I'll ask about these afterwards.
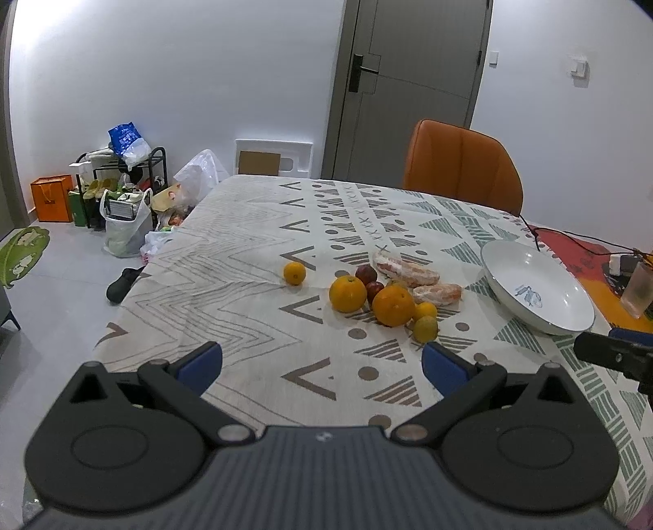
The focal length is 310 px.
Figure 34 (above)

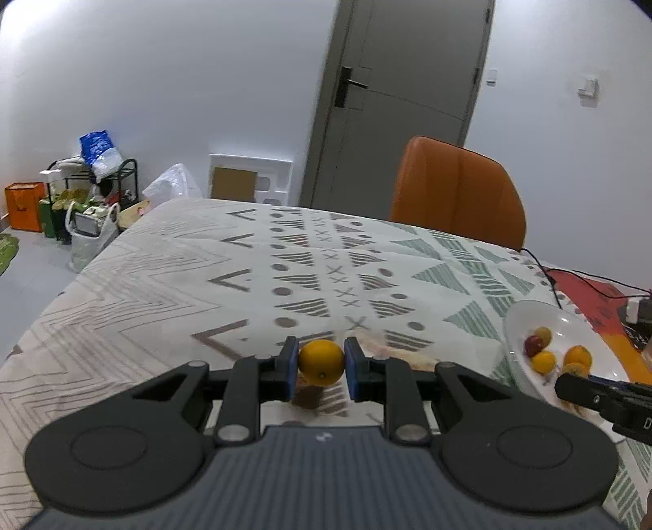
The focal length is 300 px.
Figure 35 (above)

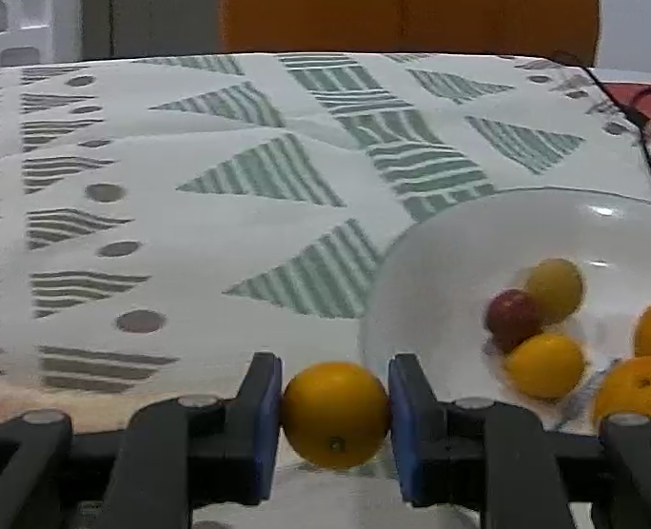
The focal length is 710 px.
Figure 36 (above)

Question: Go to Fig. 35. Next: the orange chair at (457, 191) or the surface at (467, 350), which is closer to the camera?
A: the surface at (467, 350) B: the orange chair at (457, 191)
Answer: A: the surface at (467, 350)

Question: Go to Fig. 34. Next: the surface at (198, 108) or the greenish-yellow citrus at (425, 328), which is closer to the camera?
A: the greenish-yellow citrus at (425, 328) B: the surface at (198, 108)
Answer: A: the greenish-yellow citrus at (425, 328)

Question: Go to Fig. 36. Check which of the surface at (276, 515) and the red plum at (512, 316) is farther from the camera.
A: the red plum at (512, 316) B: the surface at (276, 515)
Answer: A: the red plum at (512, 316)

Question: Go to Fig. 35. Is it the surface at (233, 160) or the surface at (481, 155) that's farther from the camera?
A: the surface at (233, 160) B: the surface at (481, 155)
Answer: A: the surface at (233, 160)

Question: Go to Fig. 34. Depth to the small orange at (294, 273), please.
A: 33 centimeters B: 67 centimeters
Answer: A: 33 centimeters

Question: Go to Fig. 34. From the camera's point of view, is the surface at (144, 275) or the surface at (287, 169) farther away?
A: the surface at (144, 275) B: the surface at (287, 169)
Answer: B: the surface at (287, 169)

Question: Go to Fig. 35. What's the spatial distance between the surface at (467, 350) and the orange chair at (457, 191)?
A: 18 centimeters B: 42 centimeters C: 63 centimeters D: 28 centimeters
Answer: C: 63 centimeters

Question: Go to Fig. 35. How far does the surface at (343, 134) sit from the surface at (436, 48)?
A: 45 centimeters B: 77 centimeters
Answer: B: 77 centimeters

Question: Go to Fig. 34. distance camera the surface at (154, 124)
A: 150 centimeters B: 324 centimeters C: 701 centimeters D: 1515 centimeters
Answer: A: 150 centimeters

